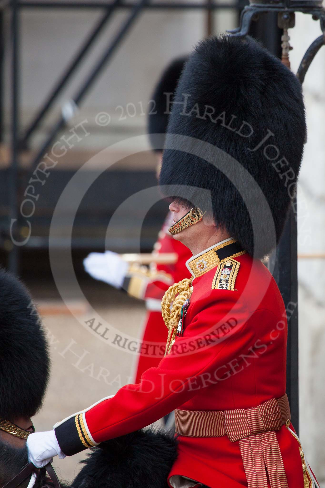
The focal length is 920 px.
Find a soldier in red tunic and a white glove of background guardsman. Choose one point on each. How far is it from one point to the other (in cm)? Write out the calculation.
Soldier in red tunic: at (164, 244), depth: about 283.9 cm
White glove of background guardsman: at (107, 267), depth: about 291.8 cm
Offset in the image plane: about 19.6 cm
Depth offset = 291.8 - 283.9 = 7.9 cm
Total distance = sqrt(offset in the image plane^2 + depth offset^2) = sqrt(19.6^2 + 7.9^2) = 21.1 cm
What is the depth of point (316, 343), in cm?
260.1
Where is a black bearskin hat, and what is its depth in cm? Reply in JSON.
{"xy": [243, 134], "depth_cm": 179.7}
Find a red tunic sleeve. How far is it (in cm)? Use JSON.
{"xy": [169, 376], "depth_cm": 166.0}
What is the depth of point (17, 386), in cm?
179.0
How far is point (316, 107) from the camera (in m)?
2.62
